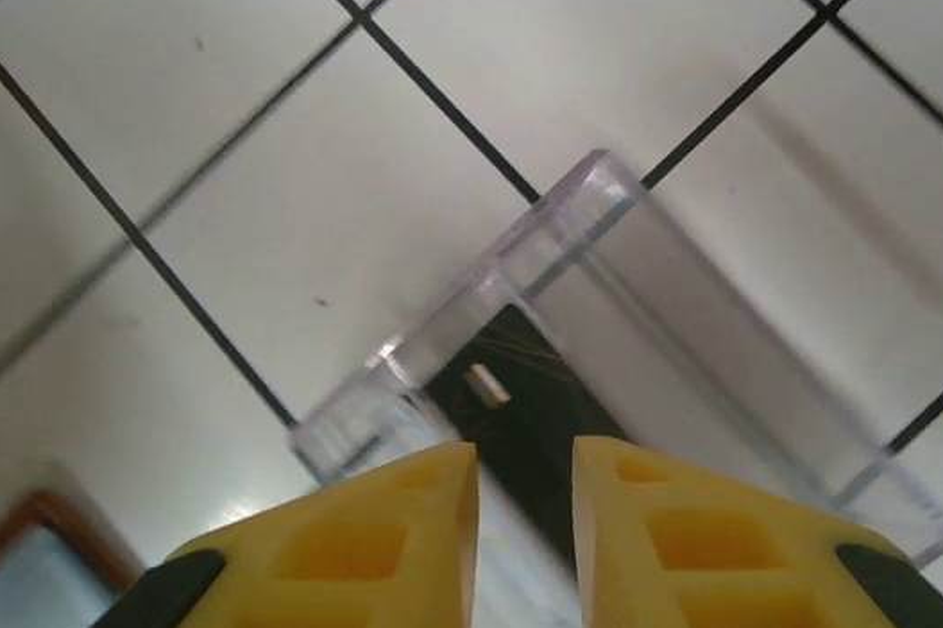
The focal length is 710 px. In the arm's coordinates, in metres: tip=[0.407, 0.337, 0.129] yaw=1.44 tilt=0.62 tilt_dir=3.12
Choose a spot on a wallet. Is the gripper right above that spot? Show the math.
Wallet: at (18, 568)
Spot straight below the gripper: (551, 394)
Gap right in the image ~ -0.160 m
Gap up in the image ~ -0.049 m
Image right, in the arm's axes = (cos(yaw), sin(yaw)) = (cos(1.44), sin(1.44)) = (0.130, 0.991)
Image up, in the arm's axes = (-sin(yaw), cos(yaw)) = (-0.991, 0.130)
Move = gap right * image right + gap up * image up = -0.160 * (0.130, 0.991) + (-0.049) * (-0.991, 0.130) = (0.028, -0.165) m
New position = tip + move = (0.407, 0.337) + (0.028, -0.165) = (0.435, 0.172) m
Distance to move = sqrt(0.028**2 + (-0.165)**2) = 0.167 m
Lined up (within 0.02 m)? 0.167 >= 0.02, so no
